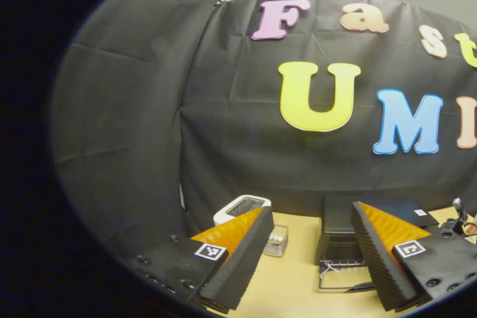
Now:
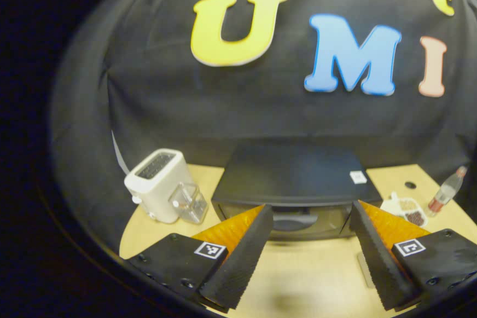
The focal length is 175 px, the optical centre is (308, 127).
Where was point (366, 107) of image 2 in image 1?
[418, 163]
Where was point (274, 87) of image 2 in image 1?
[352, 150]
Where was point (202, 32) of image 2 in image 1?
[290, 96]
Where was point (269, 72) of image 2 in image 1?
[348, 139]
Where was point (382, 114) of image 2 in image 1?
[428, 167]
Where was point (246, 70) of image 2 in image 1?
[331, 137]
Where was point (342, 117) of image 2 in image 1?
[400, 172]
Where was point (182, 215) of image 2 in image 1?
[277, 248]
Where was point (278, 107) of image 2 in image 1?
[354, 165]
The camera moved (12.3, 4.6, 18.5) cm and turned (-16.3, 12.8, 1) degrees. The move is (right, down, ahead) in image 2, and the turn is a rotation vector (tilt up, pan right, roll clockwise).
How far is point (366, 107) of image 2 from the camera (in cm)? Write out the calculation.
Same point in image 1: (418, 163)
Lens distortion: too large to triangulate
Estimated depth ≈ 57.4 cm
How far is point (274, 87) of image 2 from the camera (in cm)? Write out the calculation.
Same point in image 1: (352, 150)
Lens distortion: too large to triangulate
Estimated depth ≈ 52.2 cm
